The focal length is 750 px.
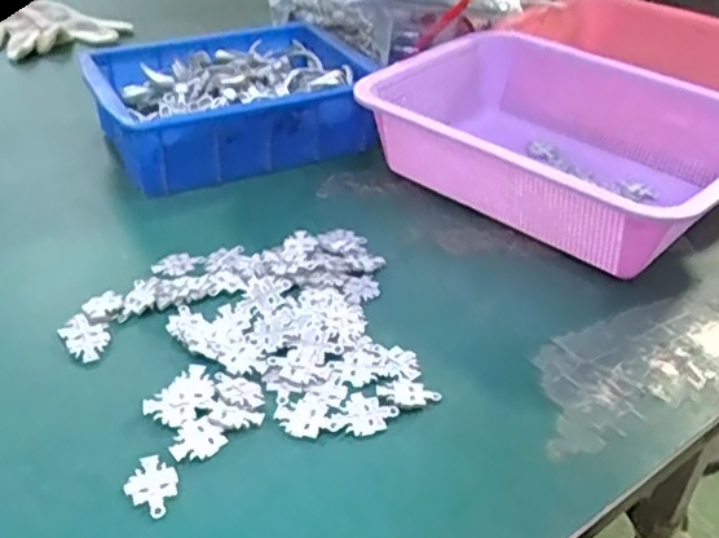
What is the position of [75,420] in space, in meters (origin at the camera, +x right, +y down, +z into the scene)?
(-0.160, 0.086, 0.424)

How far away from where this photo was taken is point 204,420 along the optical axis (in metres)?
0.422

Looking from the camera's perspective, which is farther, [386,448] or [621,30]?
[621,30]

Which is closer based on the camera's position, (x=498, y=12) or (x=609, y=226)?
(x=609, y=226)

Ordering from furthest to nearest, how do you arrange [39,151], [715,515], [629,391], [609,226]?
[715,515] > [39,151] > [609,226] > [629,391]

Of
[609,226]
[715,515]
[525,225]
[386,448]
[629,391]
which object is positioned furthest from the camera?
[715,515]

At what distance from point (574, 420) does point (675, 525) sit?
0.782 m

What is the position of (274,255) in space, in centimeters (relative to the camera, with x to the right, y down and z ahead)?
(-6.1, -1.0, 54.5)

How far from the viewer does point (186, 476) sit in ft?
1.301

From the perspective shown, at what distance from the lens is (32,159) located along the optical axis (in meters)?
0.698

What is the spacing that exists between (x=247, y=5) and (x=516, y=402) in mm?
830

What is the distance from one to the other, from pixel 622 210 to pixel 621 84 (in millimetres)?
263

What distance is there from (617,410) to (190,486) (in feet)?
0.825

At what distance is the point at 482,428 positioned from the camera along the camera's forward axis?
0.428 metres

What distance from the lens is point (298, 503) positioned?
385 millimetres

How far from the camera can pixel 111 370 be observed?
45.9 cm

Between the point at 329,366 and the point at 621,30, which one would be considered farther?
the point at 621,30

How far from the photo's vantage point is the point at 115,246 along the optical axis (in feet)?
1.861

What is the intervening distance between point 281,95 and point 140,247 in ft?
0.587

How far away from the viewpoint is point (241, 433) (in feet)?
1.379

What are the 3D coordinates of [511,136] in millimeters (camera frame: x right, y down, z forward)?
(144, -126, 714)

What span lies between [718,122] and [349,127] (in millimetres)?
315

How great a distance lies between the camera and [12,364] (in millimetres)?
458
